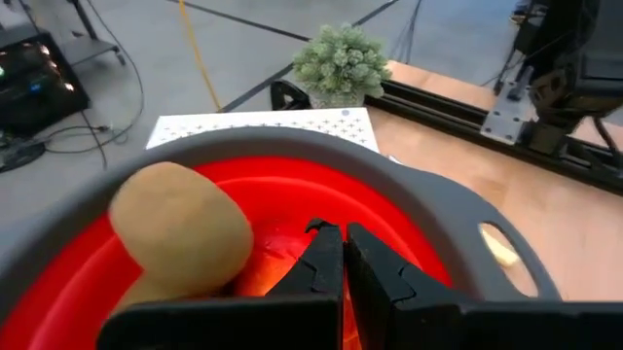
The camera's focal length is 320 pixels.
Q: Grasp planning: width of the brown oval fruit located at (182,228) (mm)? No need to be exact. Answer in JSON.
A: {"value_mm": 43}
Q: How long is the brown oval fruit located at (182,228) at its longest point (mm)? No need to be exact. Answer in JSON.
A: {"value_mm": 65}
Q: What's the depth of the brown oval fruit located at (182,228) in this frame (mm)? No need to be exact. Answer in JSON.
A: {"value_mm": 121}
